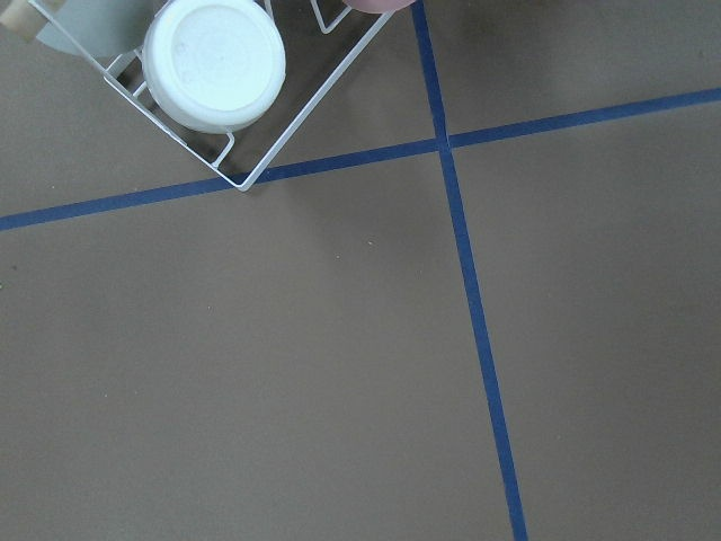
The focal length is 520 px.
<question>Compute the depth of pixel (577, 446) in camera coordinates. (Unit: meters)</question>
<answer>about 0.382 meters</answer>
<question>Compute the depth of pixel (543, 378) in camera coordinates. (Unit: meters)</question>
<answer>about 0.384 meters</answer>
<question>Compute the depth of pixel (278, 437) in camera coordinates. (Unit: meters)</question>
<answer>about 0.382 meters</answer>
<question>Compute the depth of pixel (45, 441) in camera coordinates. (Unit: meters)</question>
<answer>about 0.382 meters</answer>
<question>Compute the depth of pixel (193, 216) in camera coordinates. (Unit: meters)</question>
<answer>about 0.389 meters</answer>
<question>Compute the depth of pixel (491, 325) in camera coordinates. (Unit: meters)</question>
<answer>about 0.386 meters</answer>
